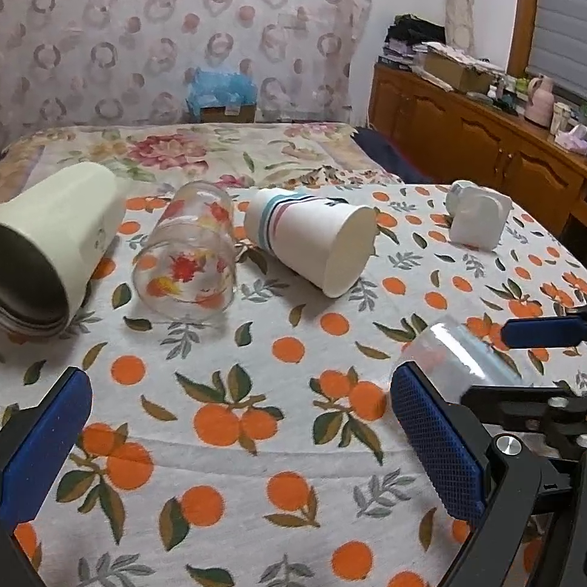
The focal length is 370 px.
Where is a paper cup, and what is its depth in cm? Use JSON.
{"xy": [313, 236], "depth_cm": 24.3}
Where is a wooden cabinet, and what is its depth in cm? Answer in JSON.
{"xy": [486, 142], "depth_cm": 133.0}
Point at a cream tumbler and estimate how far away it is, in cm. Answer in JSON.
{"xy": [37, 245], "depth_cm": 17.8}
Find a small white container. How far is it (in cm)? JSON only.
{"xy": [479, 215], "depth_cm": 32.6}
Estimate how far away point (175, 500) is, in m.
0.153
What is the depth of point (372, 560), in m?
0.128
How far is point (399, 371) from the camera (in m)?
0.105
